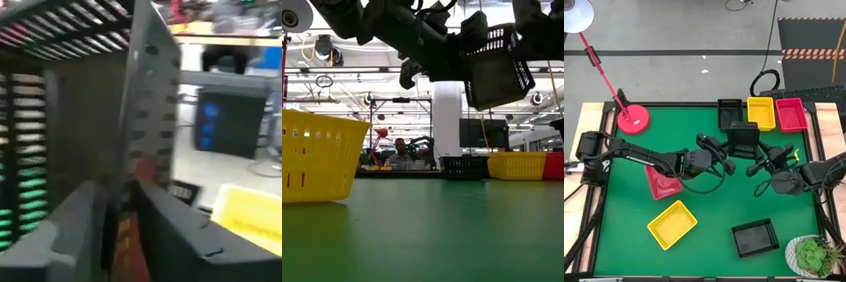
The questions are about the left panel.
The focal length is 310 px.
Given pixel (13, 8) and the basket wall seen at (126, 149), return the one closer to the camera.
the basket wall seen at (126, 149)

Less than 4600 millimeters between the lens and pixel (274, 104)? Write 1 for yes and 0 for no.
1

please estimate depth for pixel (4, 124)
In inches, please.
7.1 inches

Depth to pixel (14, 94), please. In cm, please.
18.6 centimeters

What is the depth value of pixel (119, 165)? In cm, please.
10.2 centimeters

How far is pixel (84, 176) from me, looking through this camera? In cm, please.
19.3 centimeters

